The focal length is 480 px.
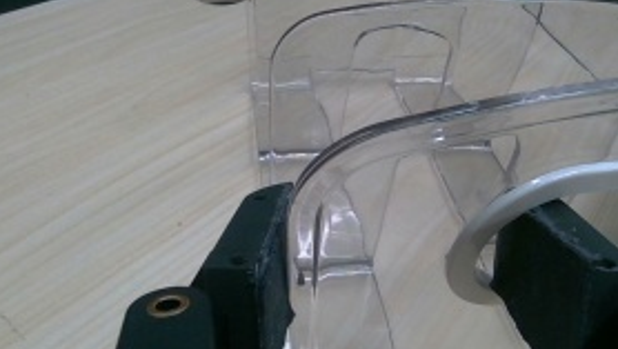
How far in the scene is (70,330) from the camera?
0.206 meters

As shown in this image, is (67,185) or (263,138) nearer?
(67,185)

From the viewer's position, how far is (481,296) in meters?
0.093

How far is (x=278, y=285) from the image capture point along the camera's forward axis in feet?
0.266

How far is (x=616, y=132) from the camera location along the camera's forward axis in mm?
76

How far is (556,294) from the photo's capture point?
0.072 m

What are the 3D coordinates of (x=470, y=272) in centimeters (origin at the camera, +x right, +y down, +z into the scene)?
(3.0, 1.8, 8.8)

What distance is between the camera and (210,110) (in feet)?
1.055

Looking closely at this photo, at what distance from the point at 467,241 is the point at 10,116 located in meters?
0.314

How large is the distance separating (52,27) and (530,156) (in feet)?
1.358

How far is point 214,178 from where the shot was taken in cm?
27.3

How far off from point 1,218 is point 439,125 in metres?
0.248

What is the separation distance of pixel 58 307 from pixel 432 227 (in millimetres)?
187

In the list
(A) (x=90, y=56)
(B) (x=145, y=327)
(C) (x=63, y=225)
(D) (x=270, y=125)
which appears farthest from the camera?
(A) (x=90, y=56)

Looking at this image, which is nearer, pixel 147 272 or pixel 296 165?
pixel 147 272

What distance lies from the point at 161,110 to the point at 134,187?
0.237 feet

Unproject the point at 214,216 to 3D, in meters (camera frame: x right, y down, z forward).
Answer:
(-0.047, 0.022, 0.252)

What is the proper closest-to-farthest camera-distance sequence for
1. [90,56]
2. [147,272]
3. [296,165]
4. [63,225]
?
1. [147,272]
2. [63,225]
3. [296,165]
4. [90,56]

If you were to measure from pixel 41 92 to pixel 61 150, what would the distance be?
0.066 m

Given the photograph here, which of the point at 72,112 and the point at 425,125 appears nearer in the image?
the point at 425,125

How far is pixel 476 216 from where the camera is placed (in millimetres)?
83

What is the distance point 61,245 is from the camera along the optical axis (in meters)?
0.238

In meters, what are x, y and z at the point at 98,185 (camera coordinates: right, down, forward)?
(-0.111, 0.006, 0.269)
